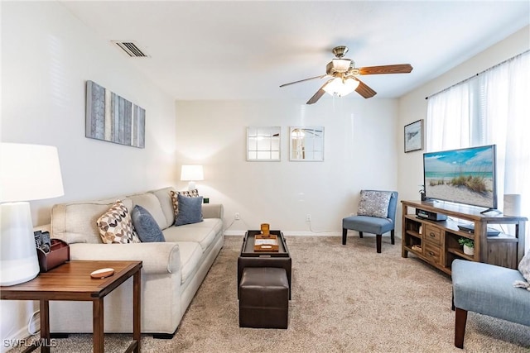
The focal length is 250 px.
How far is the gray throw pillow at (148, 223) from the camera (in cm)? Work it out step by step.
Opposite edges: (135, 205), (154, 242)
True size ≈ 36.6 cm
Apparent size = √((154 − 135)² + (242 − 205)²) = 42 px
Distance = focal length × true size / apparent size = 250 × 36.6 / 42 = 217.9 cm
